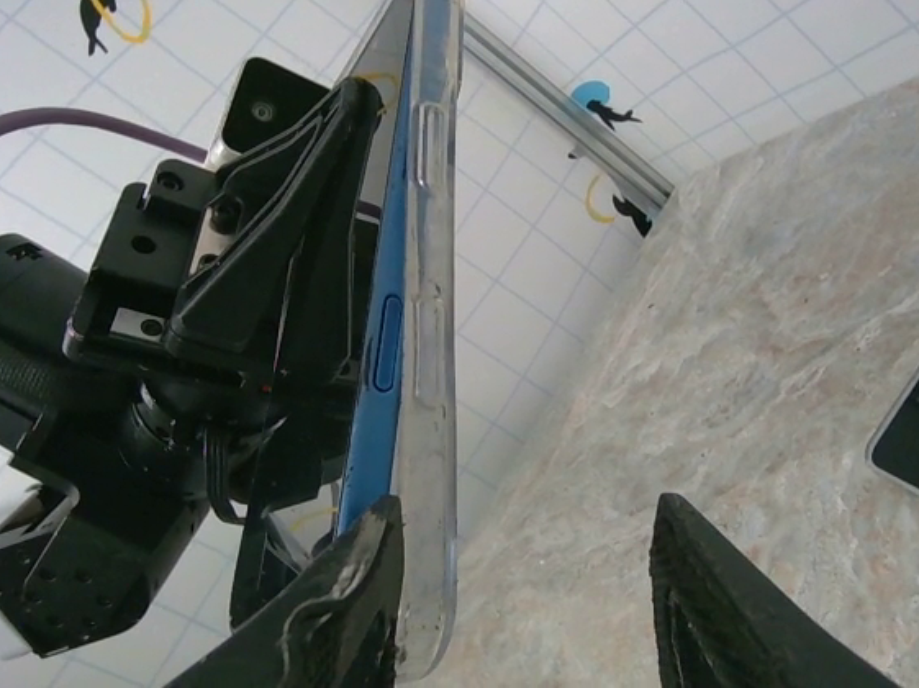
(1) the depth at the blue phone seen at (375, 380)? I need it in cm. Roughly is fine.
Solution: 13 centimeters.
(2) how far should the hand go to the side and up or down to be in front of the blue phone seen at (375, 380)
I need it in cm. Roughly is fine.
Solution: Left by 3 centimeters, up by 0 centimeters.
